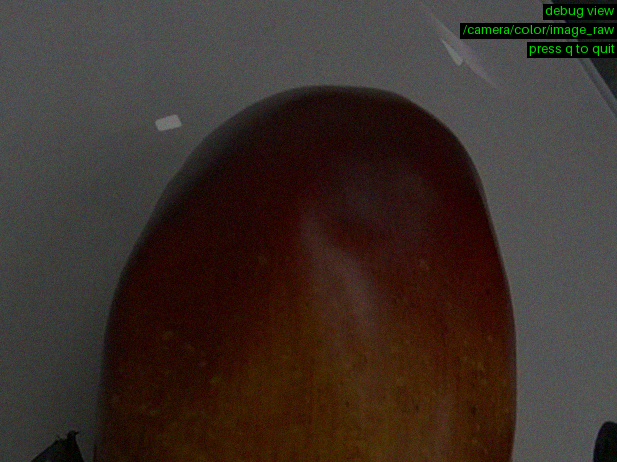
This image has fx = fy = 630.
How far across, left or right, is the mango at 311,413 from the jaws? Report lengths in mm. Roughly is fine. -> left 5
